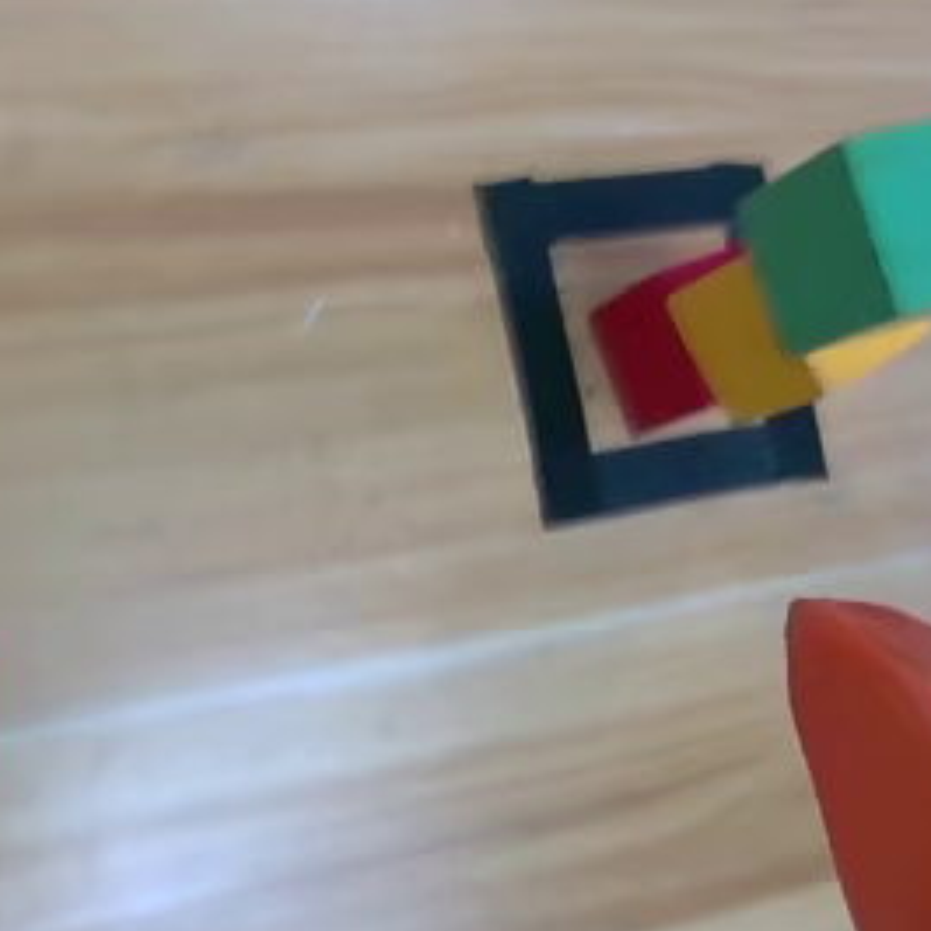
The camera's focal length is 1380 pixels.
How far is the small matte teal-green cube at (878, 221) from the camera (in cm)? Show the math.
Real span ~ 4.1 cm
Edge pixels: (851, 138), (910, 317)
Span in pixels = sqrt((910 - 851)**2 + (317 - 138)**2) = 188 px
Distance = focal length * real span / span in pixels = 1380 * 4.1 / 188 = 30.1 cm
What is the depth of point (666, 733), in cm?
40.0
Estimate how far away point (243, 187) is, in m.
0.379
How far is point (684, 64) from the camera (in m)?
0.429
